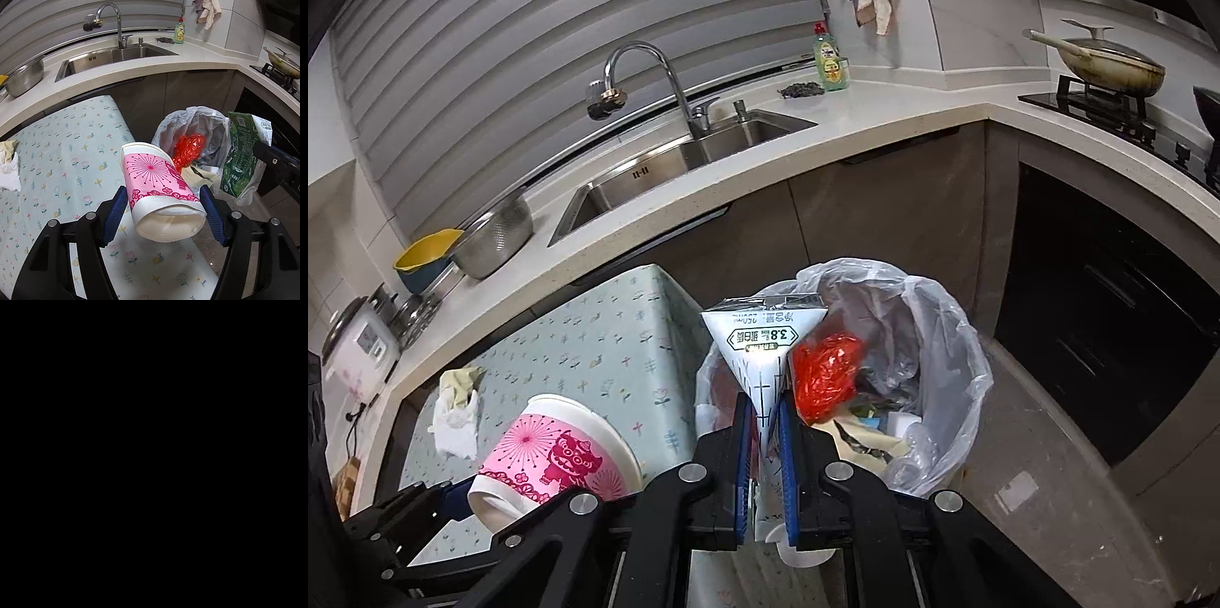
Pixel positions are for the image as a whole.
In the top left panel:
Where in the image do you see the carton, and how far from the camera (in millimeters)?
[240,157], 154 millimeters

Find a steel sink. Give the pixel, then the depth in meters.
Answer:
(116,57), 0.764 meters

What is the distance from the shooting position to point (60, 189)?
238 millimetres

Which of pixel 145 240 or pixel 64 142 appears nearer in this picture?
pixel 145 240

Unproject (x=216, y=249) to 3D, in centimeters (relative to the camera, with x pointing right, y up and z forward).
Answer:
(43.1, -67.5, 70.0)

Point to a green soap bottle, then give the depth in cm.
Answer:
(179, 32), 73.7 cm

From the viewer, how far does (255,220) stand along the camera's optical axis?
2.567 feet

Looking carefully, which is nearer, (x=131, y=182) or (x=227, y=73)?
(x=131, y=182)

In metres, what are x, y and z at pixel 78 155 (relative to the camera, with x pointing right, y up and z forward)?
(-0.160, -0.012, 0.289)

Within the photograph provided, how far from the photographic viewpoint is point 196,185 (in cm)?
37.1

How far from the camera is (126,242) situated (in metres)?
0.185

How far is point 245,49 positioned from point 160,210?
1247 millimetres

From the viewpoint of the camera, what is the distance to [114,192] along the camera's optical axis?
23.8cm

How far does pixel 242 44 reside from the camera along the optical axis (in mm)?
649

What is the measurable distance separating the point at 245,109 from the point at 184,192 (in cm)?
92.2

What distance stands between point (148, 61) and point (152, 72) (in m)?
0.054

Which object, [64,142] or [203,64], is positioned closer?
[64,142]

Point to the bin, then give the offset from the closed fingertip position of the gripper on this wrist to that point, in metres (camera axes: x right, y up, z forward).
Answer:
[185, 120], offset (0.079, 0.113, 0.226)

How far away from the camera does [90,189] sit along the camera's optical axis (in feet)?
0.786

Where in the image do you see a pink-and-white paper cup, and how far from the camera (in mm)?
(158,185), 97 mm

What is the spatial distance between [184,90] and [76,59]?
685 millimetres

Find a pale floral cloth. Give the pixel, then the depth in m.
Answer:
(58,150), 0.299 m

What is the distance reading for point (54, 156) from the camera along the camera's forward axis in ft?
0.946
